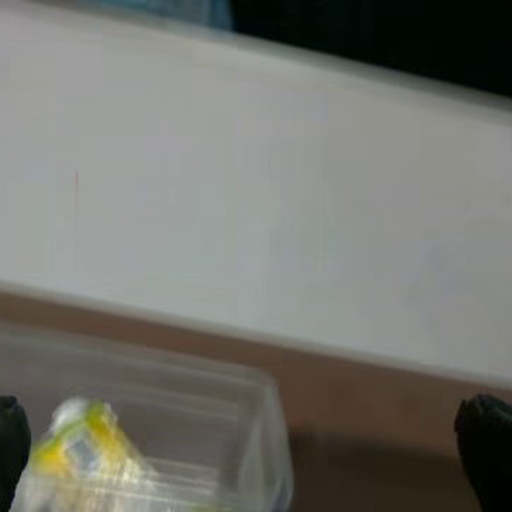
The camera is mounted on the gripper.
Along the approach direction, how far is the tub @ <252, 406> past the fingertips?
201 millimeters.

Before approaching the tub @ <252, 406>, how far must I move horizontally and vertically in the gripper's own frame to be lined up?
Right 9 millimeters; down 191 millimeters.

